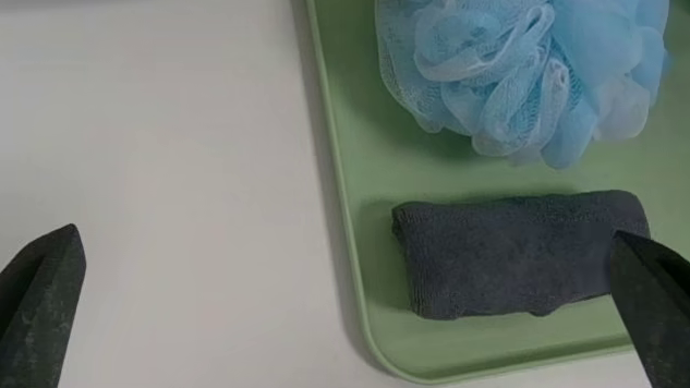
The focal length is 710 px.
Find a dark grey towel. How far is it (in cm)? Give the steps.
Position in the image: (507, 256)
Edge pixels: (519, 197), (526, 310)
Apparent size = √((526 - 519)² + (310 - 197)²) = 113 px
Physical size ≈ 5.6 cm
Depth = focal length · physical size / apparent size = 710 · 5.6 / 113 = 35.2 cm
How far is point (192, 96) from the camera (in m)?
0.368
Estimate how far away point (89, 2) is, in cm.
36.7
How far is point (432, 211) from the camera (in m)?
0.336
